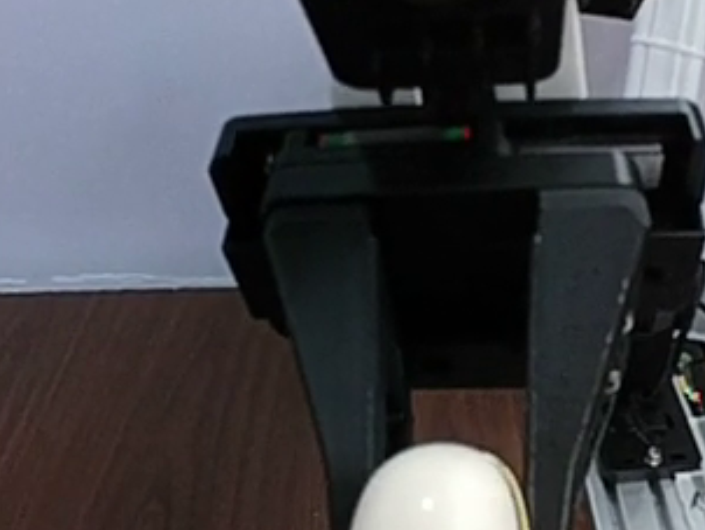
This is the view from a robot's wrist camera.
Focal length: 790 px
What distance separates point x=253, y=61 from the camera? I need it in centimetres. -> 66 centimetres
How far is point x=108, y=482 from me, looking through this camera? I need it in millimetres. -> 510 millimetres
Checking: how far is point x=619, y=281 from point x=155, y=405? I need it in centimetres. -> 50 centimetres
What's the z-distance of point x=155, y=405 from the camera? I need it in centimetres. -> 58 centimetres
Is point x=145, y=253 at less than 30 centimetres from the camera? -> no
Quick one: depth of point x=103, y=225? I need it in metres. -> 0.75 metres
